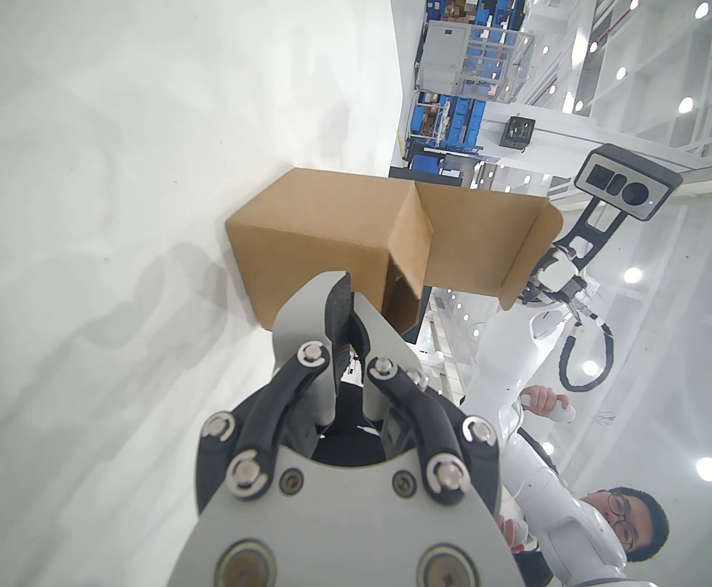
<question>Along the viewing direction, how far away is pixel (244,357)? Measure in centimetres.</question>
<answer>Close to 18 cm.</answer>
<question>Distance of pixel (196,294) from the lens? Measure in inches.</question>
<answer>Its depth is about 5 in.</answer>
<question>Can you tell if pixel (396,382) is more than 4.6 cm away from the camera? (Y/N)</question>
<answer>Y</answer>
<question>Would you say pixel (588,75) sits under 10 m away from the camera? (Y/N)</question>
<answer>Y</answer>
